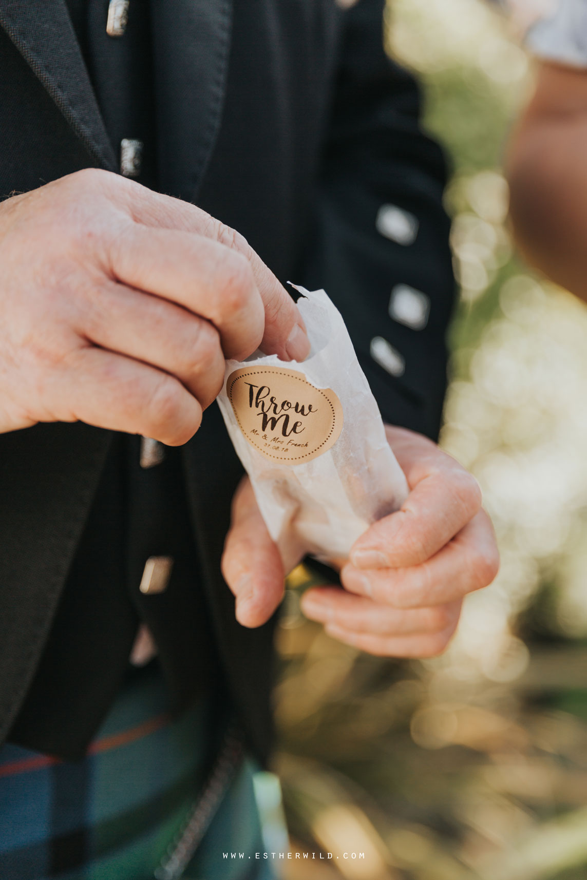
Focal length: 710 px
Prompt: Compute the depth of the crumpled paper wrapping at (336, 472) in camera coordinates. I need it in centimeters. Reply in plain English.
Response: From the lens, the crumpled paper wrapping at (336, 472) is about 24.2 cm away.

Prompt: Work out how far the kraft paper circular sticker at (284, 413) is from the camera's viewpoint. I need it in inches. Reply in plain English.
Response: From where the picture was taken, the kraft paper circular sticker at (284, 413) is about 8.9 in away.

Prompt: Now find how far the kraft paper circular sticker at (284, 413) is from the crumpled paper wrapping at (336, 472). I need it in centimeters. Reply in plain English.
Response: The distance of the crumpled paper wrapping at (336, 472) from the kraft paper circular sticker at (284, 413) is about 3.1 cm.

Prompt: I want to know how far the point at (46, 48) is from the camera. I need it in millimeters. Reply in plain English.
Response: From the viewpoint of this photo, the point at (46, 48) is 235 mm away.

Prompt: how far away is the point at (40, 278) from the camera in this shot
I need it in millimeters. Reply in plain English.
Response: In this image, the depth of the point at (40, 278) is roughly 184 mm.

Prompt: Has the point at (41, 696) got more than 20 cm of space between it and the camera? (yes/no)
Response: Yes.

